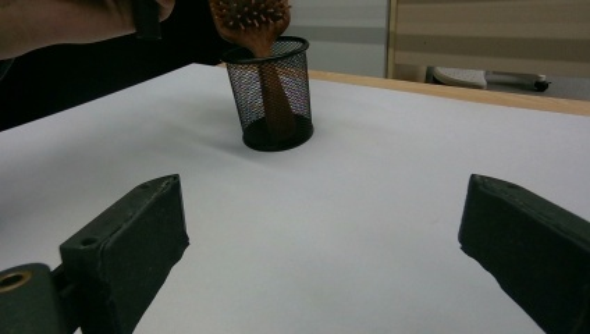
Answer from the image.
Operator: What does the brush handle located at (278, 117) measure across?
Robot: Roughly 25 millimetres.
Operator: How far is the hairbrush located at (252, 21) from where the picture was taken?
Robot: Roughly 309 millimetres.
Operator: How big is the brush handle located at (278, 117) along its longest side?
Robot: Roughly 80 millimetres.
